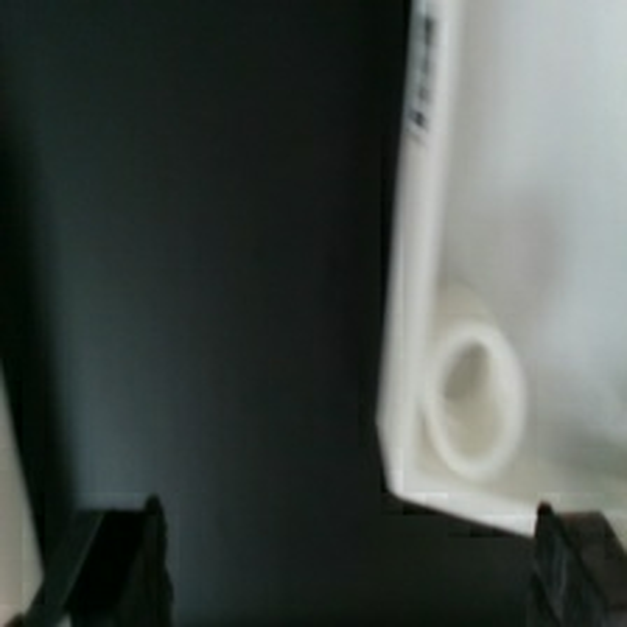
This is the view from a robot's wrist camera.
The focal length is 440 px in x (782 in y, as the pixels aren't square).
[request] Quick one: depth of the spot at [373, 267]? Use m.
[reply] I'd say 0.178 m.
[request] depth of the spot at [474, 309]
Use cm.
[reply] 16.2 cm, roughly.
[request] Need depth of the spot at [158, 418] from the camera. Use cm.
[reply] Maybe 19.2 cm.
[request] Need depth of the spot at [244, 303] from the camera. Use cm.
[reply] Somewhere near 18.2 cm.
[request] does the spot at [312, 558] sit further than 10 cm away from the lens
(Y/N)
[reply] Y.
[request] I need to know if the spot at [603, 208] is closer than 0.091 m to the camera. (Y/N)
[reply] N.
